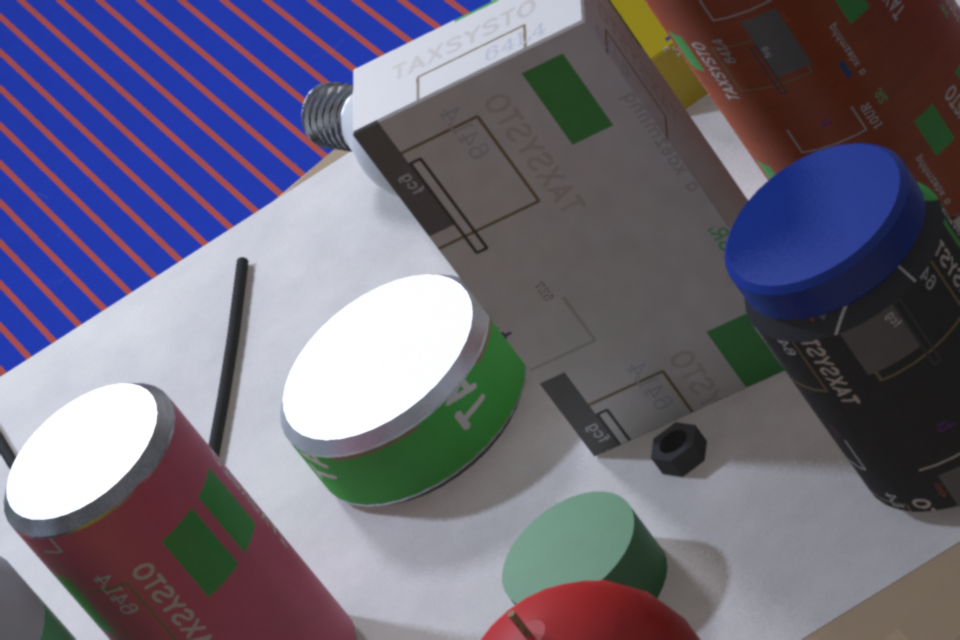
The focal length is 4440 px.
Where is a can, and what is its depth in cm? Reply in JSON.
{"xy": [401, 391], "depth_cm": 152.7}
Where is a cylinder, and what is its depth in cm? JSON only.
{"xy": [584, 548], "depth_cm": 143.3}
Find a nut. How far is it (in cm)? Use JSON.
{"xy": [679, 449], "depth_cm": 146.7}
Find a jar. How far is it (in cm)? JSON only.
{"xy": [862, 312], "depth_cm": 133.2}
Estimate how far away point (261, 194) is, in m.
3.194
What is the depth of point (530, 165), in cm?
142.5
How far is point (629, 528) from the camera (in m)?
1.428
